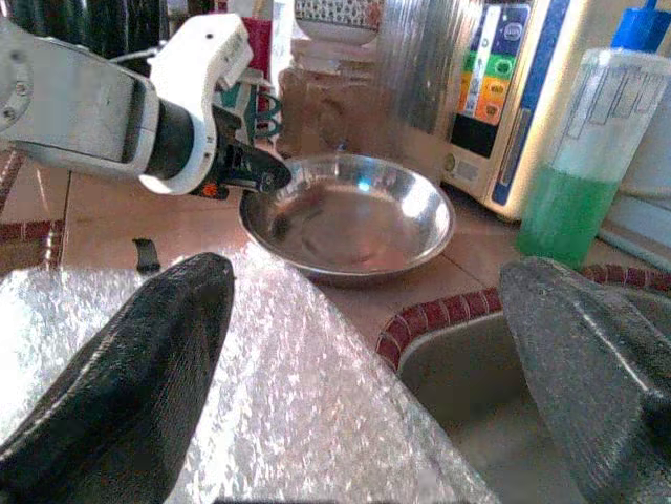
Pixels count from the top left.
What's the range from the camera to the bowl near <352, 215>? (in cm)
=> The distance between the lens and the bowl near <352, 215> is 37 centimeters.
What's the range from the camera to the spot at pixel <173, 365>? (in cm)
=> The distance between the lens and the spot at pixel <173, 365> is 7 centimeters.
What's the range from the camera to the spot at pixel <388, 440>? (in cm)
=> The distance between the lens and the spot at pixel <388, 440> is 17 centimeters.
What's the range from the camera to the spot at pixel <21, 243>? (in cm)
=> The distance between the lens and the spot at pixel <21, 243> is 32 centimeters.
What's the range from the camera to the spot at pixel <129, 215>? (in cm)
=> The distance between the lens and the spot at pixel <129, 215> is 36 centimeters.
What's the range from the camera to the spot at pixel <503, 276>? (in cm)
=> The distance between the lens and the spot at pixel <503, 276> is 10 centimeters.
